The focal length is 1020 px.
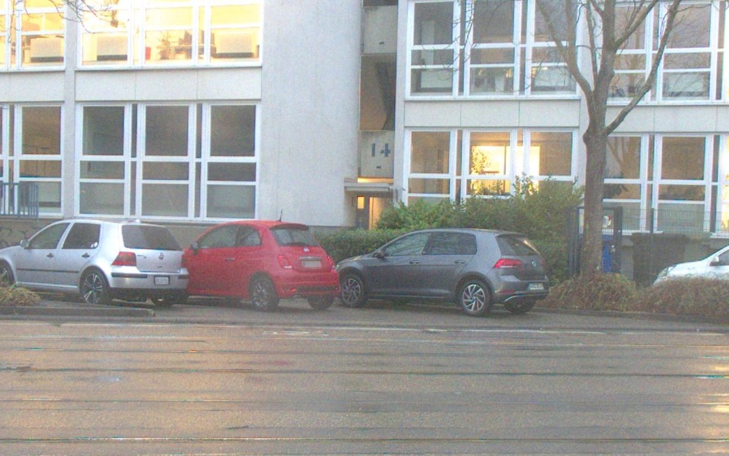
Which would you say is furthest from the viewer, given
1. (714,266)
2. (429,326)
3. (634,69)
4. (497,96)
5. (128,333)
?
(634,69)

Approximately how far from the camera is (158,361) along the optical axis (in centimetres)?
1046

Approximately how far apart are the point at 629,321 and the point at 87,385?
10.7 m

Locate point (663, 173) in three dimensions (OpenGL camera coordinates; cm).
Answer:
(1030, 178, -3577)

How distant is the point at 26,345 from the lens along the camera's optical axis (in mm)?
11390

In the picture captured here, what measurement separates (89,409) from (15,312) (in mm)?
7649

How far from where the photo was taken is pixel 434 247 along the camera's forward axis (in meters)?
18.1

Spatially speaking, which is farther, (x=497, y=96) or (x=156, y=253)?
(x=497, y=96)

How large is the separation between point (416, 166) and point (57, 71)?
11749 millimetres

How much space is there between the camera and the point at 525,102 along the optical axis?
30.3m

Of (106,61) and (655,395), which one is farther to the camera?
(106,61)

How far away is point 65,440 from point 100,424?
21.9 inches

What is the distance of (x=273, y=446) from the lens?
6.76 meters

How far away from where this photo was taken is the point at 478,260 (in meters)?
17.5

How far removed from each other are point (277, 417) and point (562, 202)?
18850mm

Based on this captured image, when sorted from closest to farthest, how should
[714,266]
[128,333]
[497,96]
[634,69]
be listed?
1. [128,333]
2. [714,266]
3. [497,96]
4. [634,69]

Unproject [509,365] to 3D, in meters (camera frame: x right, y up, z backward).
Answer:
(1.55, -1.40, -10.90)

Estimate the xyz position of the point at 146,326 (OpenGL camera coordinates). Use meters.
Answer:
(-3.10, -1.33, -14.26)

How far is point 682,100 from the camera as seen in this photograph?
1215 inches

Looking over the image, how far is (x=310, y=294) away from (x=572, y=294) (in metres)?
5.38

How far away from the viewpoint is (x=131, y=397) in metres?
8.25

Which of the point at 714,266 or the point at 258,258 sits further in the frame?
the point at 714,266

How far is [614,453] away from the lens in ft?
22.7
